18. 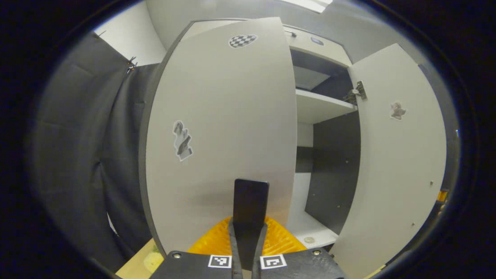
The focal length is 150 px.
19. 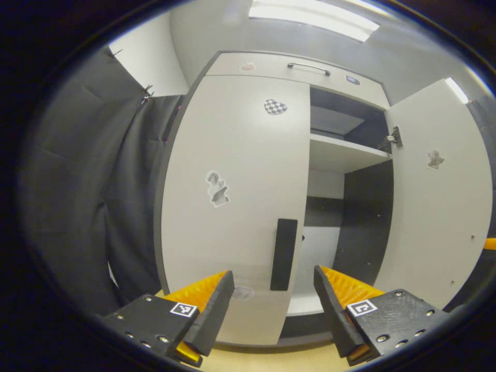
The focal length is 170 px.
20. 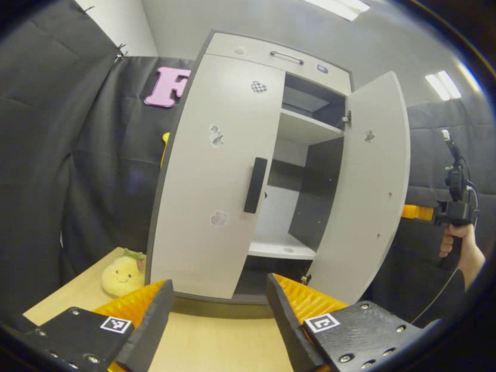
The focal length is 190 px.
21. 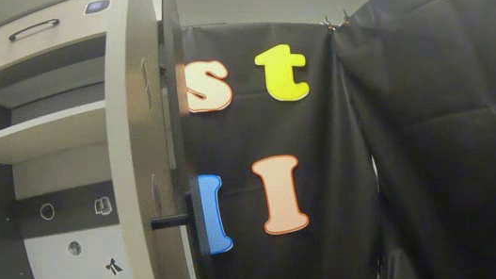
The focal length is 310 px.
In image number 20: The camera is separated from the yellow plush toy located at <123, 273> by 49.4 cm.
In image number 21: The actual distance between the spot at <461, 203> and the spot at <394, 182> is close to 28.2 cm.
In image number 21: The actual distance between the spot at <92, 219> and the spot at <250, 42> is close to 89.8 cm.
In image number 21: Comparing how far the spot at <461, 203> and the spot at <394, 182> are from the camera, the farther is the spot at <394, 182>.
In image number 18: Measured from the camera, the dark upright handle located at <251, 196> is 12.2 cm away.
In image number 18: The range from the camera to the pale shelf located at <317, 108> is 40.2 cm.
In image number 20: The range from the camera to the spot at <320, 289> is 51.0 cm.
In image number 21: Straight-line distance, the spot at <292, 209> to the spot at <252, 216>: 14.1 cm.
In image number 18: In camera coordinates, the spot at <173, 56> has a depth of 24.2 cm.
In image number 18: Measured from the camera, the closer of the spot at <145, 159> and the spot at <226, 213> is the spot at <226, 213>.
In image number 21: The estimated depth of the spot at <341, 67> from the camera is 114.5 cm.
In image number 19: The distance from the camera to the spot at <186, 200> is 29.0 cm.
